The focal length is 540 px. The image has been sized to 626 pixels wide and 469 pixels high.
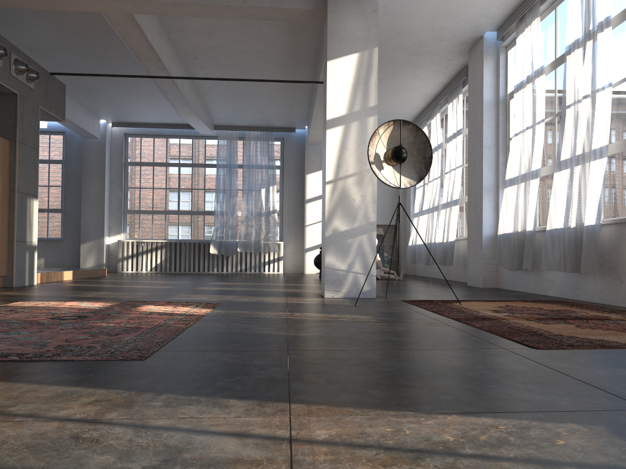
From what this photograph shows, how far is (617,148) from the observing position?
220 inches

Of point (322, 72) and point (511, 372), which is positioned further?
point (322, 72)

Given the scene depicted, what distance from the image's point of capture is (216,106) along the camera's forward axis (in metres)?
12.7

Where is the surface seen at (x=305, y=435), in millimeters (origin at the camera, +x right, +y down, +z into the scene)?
(-77, 488, 1394)

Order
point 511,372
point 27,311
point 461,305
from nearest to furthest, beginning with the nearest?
point 511,372 → point 27,311 → point 461,305

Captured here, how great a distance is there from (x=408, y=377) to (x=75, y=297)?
4.88 metres

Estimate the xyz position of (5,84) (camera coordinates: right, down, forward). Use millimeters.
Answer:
(-4427, -2165, 7240)

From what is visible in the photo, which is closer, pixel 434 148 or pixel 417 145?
pixel 417 145

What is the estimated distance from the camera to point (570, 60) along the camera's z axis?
6306 millimetres

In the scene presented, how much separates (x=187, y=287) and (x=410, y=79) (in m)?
6.03

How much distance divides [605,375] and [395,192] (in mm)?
13287

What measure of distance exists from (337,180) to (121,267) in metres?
10.3

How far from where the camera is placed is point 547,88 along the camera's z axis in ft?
23.4

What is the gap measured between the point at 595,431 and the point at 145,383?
1462 millimetres

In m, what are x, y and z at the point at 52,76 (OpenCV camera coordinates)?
(-4.55, -2.74, 8.70)

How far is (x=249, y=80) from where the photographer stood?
8.88 metres

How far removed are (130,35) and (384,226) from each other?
9.12 m

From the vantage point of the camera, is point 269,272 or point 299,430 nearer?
point 299,430

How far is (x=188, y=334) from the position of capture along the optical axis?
3.17 meters

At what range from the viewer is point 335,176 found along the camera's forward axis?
6.15 m

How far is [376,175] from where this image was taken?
5.58 meters

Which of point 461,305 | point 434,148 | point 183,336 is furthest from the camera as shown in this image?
point 434,148

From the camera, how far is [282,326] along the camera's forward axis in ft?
11.7
